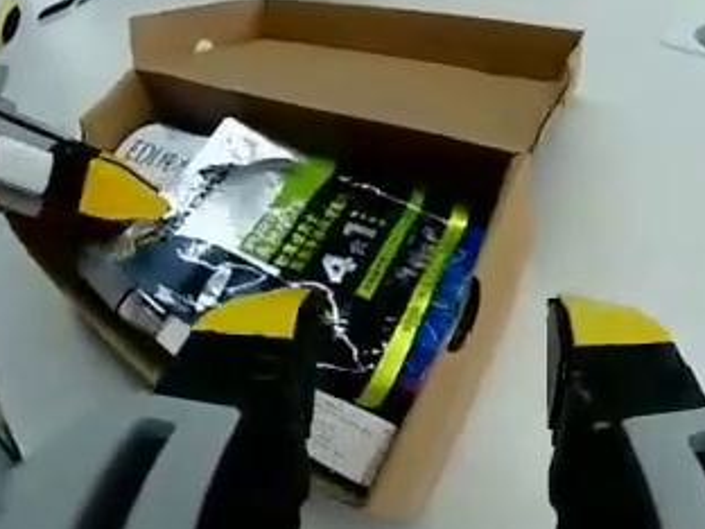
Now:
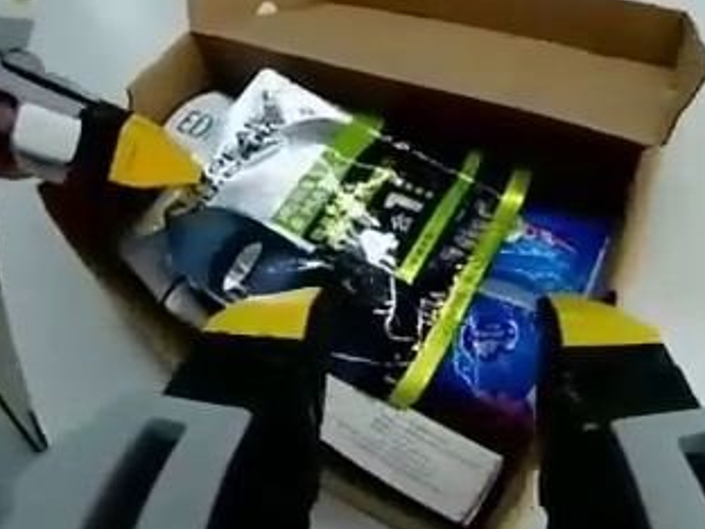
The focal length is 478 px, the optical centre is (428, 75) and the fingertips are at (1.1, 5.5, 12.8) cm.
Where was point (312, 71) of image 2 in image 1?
[245, 103]
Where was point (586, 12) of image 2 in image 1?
[486, 37]
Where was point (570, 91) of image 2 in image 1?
[463, 110]
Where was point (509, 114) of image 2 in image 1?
[409, 134]
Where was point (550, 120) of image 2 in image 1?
[440, 138]
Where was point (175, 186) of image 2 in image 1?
[143, 218]
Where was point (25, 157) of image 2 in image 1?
[2, 188]
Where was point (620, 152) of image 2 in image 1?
[494, 161]
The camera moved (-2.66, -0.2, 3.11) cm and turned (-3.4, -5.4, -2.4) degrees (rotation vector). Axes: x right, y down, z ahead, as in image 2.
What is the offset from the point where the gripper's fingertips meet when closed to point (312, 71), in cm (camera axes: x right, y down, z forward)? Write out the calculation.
In image 1: (245, 103)
Lens distortion: too large to triangulate
Estimated depth ≈ 24.5 cm
Right of the camera ≈ -6.1 cm
Down from the camera ≈ -0.2 cm
From the fingertips = (right, down, depth) - fingertips = (-6.1, -0.2, 24.5) - (1.1, 5.5, 12.8) = (-7.2, -5.7, 11.7) cm
Between the fingers? no
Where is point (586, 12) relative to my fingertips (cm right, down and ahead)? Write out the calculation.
In image 1: (486, 37)
Lens distortion: too large to triangulate
Estimated depth ≈ 31.3 cm
Right of the camera ≈ 10.8 cm
Down from the camera ≈ -4.3 cm
From the fingertips = (right, down, depth) - fingertips = (10.8, -4.3, 31.3) - (1.1, 5.5, 12.8) = (9.7, -9.8, 18.5) cm
Between the fingers? no
